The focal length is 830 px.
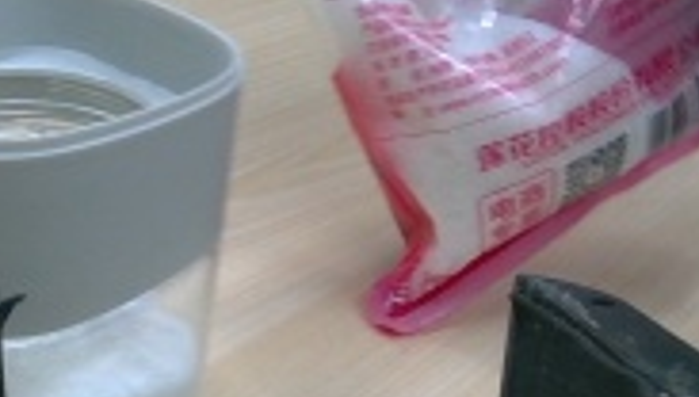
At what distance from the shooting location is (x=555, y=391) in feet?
0.31

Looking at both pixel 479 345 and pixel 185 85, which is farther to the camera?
pixel 479 345

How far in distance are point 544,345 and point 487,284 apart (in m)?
0.18

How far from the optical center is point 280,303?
0.27 metres

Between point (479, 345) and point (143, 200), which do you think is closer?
point (143, 200)

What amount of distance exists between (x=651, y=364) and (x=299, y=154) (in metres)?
0.29

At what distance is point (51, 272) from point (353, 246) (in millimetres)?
186

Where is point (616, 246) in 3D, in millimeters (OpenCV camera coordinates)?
(101, 20, 347)

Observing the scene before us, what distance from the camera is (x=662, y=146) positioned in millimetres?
281

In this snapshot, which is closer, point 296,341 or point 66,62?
point 66,62

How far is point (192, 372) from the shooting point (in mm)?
185

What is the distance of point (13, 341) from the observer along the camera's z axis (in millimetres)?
135

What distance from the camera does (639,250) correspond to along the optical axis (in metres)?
0.35

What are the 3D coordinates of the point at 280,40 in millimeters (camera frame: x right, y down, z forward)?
(-42, -91, 488)

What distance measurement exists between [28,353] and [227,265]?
143 millimetres

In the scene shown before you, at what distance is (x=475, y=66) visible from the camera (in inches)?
9.67

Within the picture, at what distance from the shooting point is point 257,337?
252 mm

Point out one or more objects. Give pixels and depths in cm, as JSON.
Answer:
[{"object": "container", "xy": [51, 196], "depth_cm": 12.2}]
